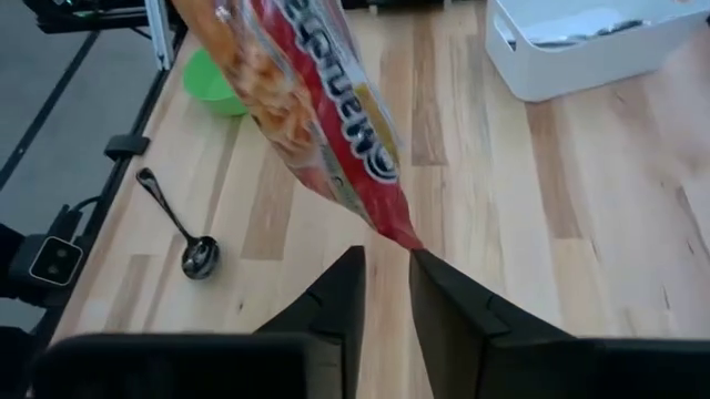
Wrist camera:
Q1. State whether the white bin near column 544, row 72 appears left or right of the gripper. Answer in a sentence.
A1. Pretty sure it's right.

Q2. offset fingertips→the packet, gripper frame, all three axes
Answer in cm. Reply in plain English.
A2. Should be 3.2 cm to the left, 6.2 cm up and 1.1 cm forward.

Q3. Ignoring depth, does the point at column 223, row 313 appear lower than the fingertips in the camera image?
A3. Yes.

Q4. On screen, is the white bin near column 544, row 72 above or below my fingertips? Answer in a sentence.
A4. The white bin near column 544, row 72 appears above the fingertips in the shot.

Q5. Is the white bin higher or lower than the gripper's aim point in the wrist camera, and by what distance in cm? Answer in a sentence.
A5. Go 5.2 cm up.

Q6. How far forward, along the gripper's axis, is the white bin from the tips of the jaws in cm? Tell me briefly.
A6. 30.3 cm in the pointing direction.

